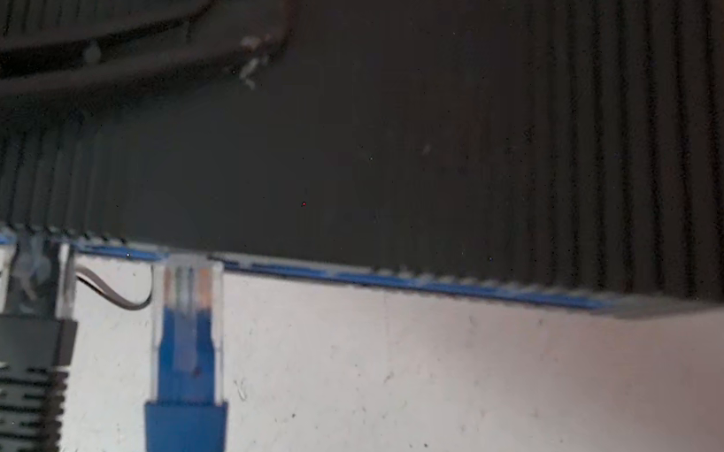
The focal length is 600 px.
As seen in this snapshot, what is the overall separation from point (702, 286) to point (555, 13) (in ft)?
0.135

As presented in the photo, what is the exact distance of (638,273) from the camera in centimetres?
9.7

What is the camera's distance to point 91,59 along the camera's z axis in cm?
7.8

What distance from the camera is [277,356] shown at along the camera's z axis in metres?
0.220

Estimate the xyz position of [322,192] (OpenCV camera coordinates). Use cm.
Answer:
(-0.7, -0.5, 9.2)

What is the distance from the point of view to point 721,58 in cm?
10.5

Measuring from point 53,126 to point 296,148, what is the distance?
3.7 centimetres

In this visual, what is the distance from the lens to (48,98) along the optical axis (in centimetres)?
7.5

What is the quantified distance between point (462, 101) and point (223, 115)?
0.036m

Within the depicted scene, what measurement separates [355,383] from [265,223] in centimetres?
13.8

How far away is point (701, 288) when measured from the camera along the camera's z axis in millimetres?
98

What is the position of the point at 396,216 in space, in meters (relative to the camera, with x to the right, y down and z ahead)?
(0.004, -0.001, 0.092)

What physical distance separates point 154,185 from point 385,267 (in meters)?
0.036

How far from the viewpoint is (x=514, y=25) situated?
101 millimetres

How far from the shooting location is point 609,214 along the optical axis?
0.098 meters

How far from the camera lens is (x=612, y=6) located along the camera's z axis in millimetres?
104

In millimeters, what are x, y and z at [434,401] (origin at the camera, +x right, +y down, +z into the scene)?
(20, 54, 215)

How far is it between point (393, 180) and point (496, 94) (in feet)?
0.066
